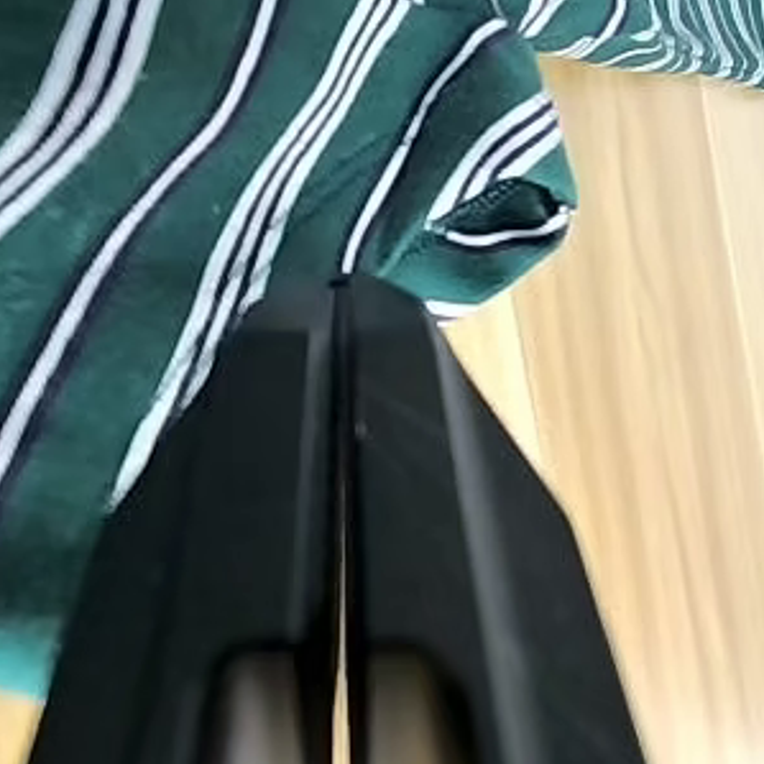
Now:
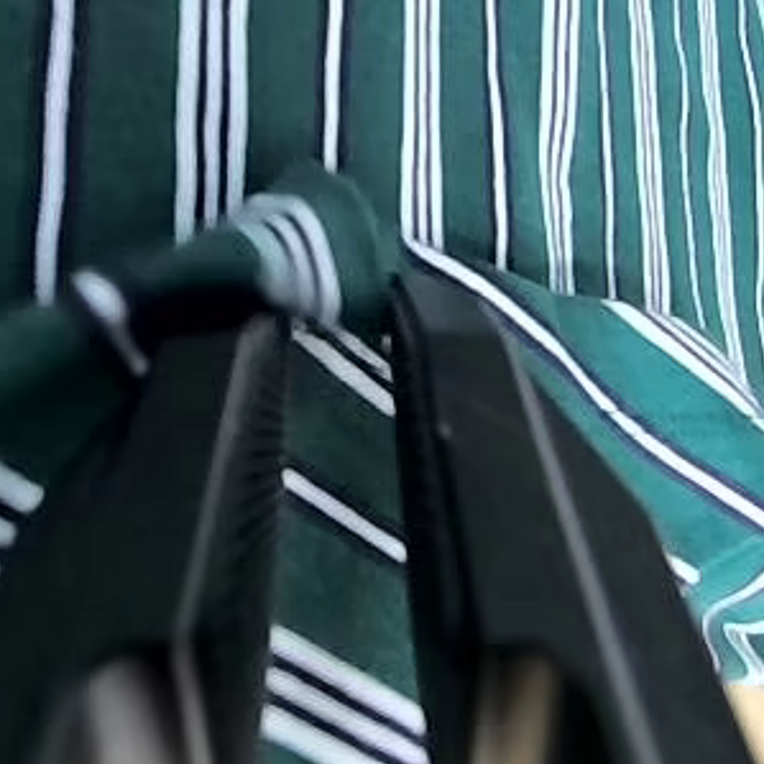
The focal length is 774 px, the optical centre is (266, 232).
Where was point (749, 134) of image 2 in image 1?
out of view
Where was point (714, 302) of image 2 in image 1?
out of view
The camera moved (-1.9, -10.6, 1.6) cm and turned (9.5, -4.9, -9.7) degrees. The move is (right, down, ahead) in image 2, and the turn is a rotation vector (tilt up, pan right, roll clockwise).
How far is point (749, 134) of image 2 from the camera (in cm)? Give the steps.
In image 1: out of view, so can't triangulate
Depth ~ 22.9 cm
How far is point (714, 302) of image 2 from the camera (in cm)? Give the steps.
In image 1: out of view, so can't triangulate
Depth ~ 20.5 cm
